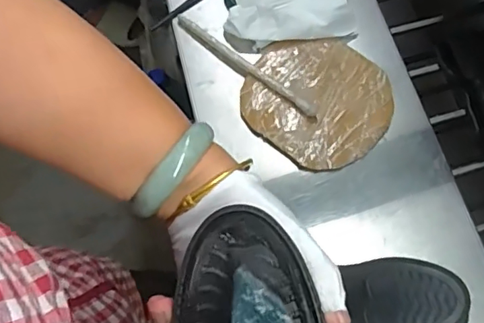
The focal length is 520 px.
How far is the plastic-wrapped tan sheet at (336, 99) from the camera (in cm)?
56.7
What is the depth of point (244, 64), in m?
0.566
